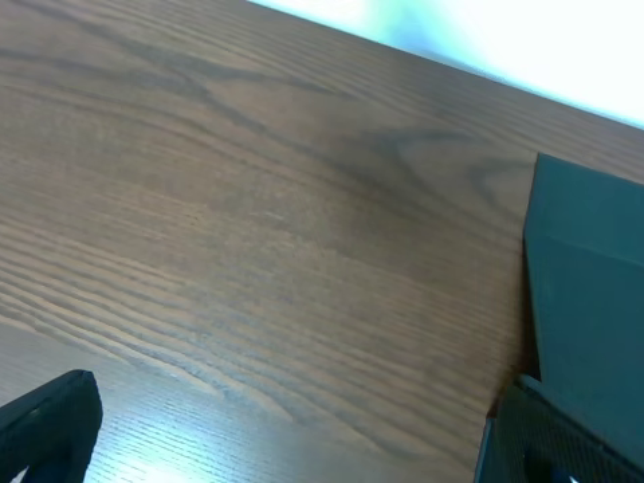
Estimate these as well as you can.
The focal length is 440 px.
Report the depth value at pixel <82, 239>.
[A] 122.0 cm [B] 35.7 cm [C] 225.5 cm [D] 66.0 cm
B
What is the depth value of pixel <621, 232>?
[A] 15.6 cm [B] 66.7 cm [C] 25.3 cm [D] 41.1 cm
D
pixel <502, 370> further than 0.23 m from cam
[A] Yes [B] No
A
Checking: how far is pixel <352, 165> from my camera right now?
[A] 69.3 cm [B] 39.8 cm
B
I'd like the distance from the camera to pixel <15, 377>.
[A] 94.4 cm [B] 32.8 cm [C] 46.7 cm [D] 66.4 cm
B
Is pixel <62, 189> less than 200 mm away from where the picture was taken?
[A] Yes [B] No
B
